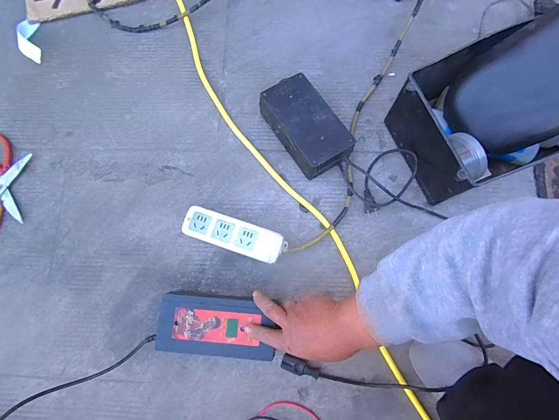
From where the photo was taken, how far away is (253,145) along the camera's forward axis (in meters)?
0.560

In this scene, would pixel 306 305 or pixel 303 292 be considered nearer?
pixel 306 305

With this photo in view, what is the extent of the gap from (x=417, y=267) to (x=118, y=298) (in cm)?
47.1

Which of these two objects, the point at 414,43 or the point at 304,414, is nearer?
the point at 304,414

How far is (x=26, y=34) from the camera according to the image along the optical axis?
61.8 cm

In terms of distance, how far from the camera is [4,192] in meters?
0.554

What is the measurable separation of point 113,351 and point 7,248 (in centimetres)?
26.9

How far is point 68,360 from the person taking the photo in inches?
19.46

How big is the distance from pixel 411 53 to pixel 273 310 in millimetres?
548

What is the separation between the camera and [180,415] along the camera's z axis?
0.477 metres

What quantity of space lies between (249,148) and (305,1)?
351mm

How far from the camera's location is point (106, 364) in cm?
49.3

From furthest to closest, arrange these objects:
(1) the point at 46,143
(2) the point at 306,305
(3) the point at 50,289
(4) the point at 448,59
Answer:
(1) the point at 46,143, (3) the point at 50,289, (4) the point at 448,59, (2) the point at 306,305

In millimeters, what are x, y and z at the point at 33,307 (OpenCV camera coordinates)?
(-411, 163, 513)

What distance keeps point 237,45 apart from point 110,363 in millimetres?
617

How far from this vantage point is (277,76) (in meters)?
0.596

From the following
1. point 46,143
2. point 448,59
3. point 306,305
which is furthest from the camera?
point 46,143

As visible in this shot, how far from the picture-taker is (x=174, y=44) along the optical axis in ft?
2.011

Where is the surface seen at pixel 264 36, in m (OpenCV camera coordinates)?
(-0.029, -0.349, 0.617)

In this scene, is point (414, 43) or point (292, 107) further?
point (414, 43)

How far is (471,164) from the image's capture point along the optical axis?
1.491 feet

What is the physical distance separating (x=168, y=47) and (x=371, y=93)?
410 mm

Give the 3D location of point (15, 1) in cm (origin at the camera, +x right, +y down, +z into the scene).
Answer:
(-56.1, -44.2, 65.1)
